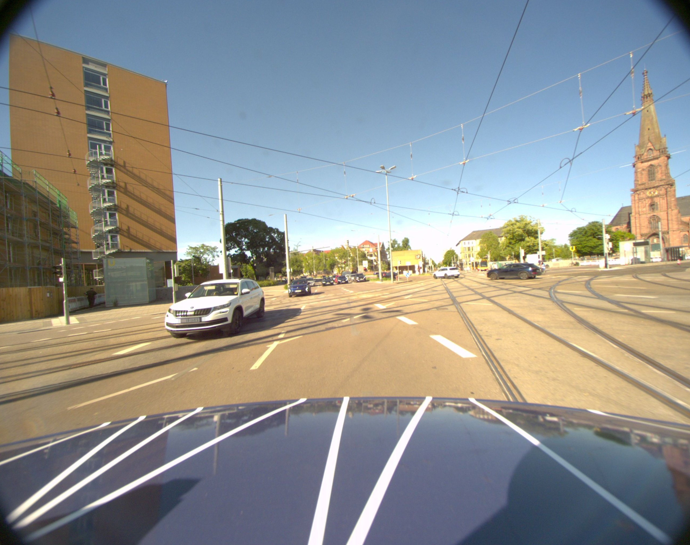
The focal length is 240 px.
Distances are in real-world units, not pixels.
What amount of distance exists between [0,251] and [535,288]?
3767 cm

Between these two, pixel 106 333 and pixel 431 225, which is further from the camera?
pixel 431 225

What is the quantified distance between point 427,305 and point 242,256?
69381 mm

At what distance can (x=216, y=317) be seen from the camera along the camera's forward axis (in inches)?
291

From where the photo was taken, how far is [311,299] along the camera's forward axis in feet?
59.0

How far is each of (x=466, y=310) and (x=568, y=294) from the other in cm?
730

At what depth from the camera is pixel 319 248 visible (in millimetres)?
35930

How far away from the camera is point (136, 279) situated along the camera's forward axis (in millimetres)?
21627

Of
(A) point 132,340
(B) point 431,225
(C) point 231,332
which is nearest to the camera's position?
(C) point 231,332

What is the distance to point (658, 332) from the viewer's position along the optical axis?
5.64 m

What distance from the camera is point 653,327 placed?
6.09 m

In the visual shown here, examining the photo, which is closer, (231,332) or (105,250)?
(231,332)

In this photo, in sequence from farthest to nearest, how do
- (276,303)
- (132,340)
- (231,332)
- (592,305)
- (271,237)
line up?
(271,237) > (276,303) > (592,305) > (132,340) > (231,332)

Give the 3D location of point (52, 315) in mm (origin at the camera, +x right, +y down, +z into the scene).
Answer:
(-19830, 2940, 16678)

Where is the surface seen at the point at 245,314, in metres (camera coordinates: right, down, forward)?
(-3.31, 1.40, 8.13)

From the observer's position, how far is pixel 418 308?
10693mm

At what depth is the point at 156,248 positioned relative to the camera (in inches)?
1677

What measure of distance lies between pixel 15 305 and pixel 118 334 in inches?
499

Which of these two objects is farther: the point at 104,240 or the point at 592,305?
the point at 104,240

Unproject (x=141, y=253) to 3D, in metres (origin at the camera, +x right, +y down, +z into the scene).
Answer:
(-34.51, -3.15, 41.72)

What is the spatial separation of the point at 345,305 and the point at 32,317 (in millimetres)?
19654

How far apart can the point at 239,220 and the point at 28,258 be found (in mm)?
52444

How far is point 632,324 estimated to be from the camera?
20.8 ft
